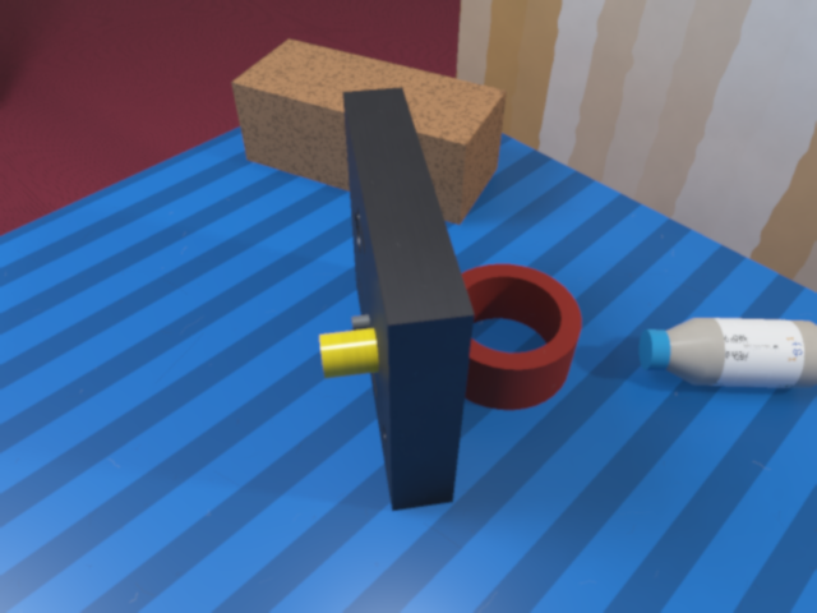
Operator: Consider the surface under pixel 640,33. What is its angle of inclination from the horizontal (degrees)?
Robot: Approximately 90°
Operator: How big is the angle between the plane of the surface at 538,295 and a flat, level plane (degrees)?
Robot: Approximately 90°
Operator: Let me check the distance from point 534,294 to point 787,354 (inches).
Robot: Approximately 7.1 inches
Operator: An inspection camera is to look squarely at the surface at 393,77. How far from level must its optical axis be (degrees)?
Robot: Approximately 90°
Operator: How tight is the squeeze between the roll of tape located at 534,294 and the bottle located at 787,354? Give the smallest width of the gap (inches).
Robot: Approximately 2.0 inches
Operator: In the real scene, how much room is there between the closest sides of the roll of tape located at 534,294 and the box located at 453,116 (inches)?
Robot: Approximately 4.1 inches
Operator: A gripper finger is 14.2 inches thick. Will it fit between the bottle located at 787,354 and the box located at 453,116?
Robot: No
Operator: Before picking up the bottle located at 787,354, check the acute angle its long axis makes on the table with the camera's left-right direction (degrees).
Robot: Approximately 2°
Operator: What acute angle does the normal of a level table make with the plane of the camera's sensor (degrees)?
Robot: Approximately 47°
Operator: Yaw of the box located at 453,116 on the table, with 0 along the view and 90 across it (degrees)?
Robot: Approximately 65°
